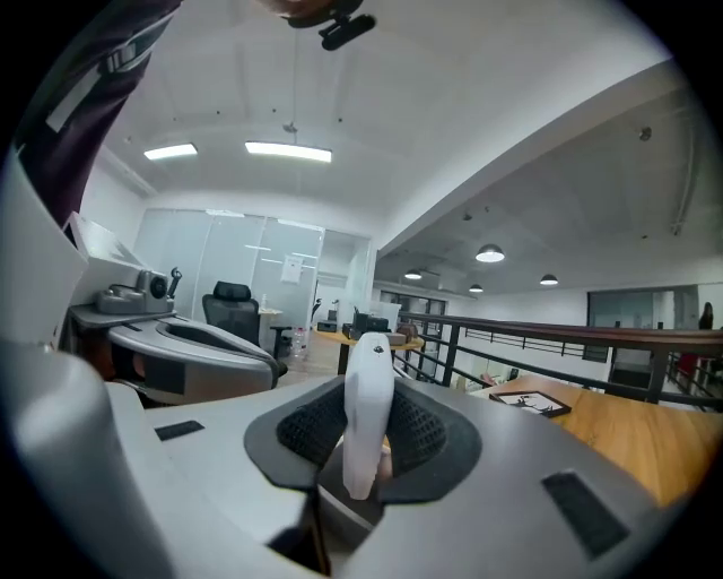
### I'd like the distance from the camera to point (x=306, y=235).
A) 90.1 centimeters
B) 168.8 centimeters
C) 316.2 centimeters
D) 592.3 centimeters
C

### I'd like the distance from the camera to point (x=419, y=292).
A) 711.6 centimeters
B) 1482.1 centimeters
A

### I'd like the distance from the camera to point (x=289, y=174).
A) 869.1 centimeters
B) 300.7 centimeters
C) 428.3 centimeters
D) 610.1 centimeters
B

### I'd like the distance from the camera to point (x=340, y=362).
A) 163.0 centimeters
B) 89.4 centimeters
A

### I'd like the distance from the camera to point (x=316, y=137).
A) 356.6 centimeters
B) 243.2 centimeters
B

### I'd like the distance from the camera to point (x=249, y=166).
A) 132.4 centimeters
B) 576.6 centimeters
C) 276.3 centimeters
C

